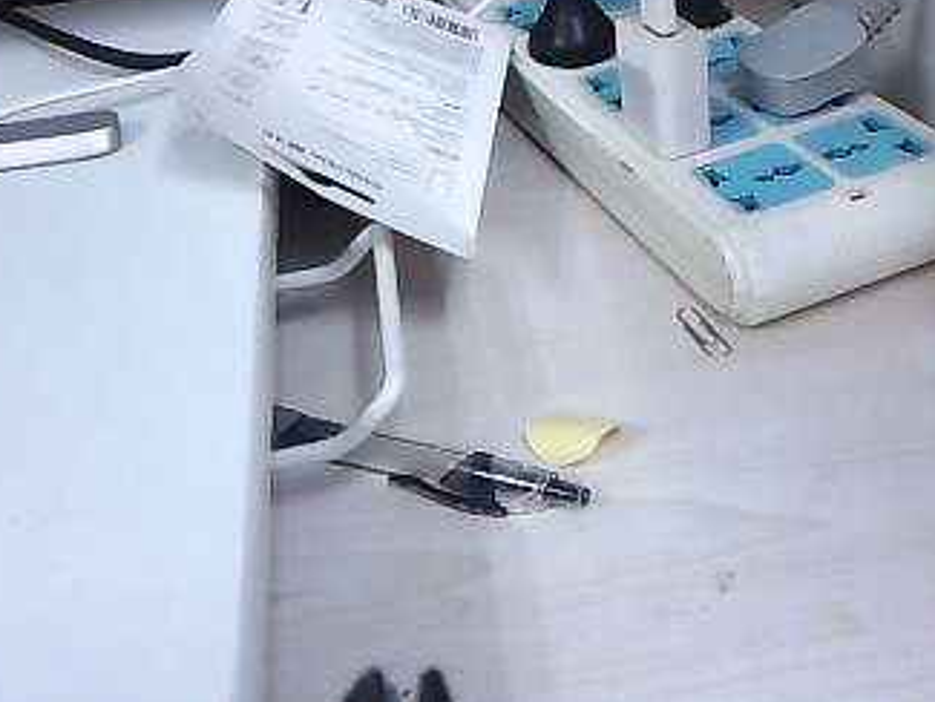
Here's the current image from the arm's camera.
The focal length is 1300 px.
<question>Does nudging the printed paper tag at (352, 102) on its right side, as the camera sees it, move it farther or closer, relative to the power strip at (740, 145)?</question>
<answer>Farther</answer>
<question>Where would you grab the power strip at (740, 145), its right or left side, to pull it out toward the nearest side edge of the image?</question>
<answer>Right</answer>
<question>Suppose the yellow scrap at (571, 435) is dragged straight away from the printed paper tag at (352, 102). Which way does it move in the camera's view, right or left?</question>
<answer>Right</answer>
